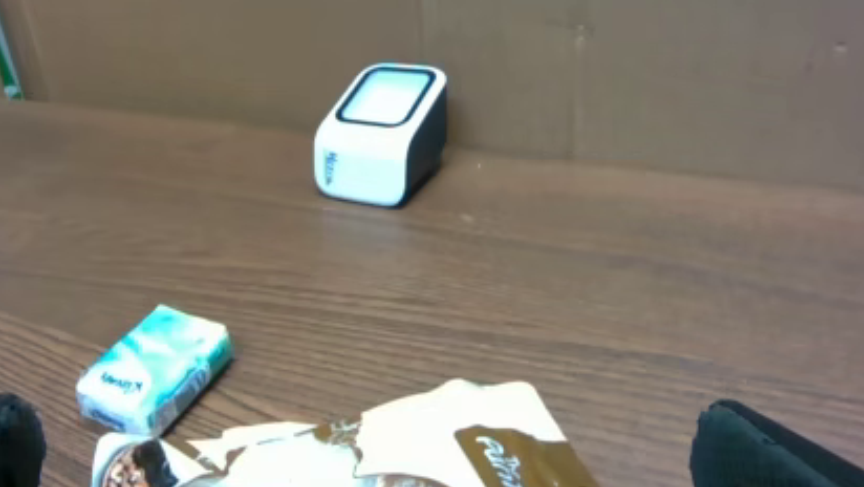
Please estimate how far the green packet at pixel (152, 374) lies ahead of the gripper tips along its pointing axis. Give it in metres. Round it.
Still 0.21 m.
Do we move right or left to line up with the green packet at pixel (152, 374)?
For the green packet at pixel (152, 374), it's left.
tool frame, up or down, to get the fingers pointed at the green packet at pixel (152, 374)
The gripper should go down.
